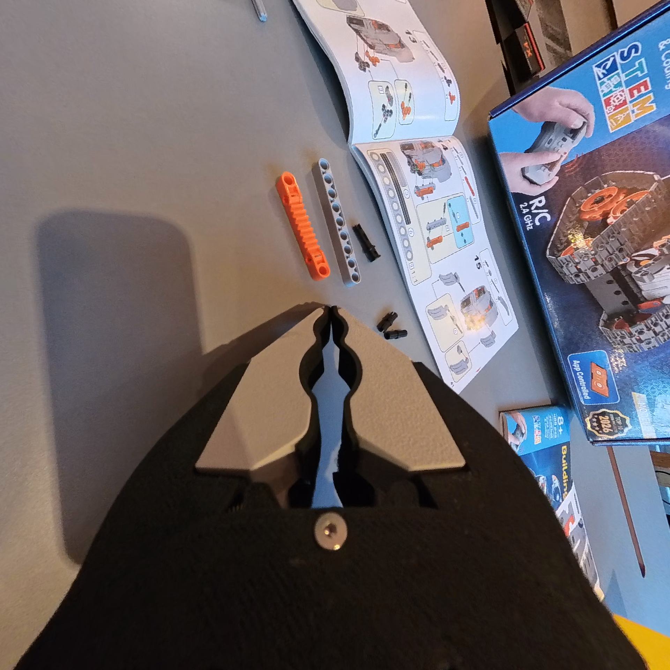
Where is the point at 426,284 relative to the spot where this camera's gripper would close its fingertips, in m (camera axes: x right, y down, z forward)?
(0.067, -0.023, 0.048)

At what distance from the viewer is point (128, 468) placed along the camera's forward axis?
0.102 metres

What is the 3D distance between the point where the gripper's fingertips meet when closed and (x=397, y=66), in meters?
0.176

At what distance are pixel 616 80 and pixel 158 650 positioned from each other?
0.351 m

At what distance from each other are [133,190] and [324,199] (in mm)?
89

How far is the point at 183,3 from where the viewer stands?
0.131m

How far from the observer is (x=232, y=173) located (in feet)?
0.443

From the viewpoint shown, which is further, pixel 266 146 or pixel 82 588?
pixel 266 146

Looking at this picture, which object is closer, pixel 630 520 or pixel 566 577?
pixel 566 577

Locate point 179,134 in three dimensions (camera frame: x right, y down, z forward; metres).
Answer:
(-0.068, -0.088, 0.124)

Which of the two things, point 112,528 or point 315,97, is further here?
point 315,97

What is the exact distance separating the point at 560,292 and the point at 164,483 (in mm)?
311

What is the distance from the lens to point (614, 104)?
0.658ft

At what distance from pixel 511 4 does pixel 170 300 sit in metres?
0.521

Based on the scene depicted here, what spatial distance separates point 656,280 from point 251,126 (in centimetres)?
30.7

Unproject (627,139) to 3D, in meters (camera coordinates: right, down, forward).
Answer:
(0.211, -0.141, 0.203)

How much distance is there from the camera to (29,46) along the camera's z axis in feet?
0.326

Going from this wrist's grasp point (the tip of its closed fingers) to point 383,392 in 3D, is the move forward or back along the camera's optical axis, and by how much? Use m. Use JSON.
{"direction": "back", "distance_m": 0.068}

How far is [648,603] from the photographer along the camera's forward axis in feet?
1.257

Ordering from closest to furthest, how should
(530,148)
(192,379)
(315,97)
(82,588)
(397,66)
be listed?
(82,588) → (192,379) → (315,97) → (397,66) → (530,148)

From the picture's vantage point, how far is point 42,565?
8.7 cm

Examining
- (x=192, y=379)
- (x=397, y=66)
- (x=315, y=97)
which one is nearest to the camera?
(x=192, y=379)

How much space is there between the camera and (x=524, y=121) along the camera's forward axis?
22.6 cm

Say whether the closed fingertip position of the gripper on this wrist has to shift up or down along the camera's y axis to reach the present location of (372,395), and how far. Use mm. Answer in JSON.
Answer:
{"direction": "down", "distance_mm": 31}

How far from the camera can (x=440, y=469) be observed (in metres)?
0.064

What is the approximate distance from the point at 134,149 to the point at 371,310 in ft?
0.440

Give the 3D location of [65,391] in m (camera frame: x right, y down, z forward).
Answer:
(-0.091, 0.019, 0.095)
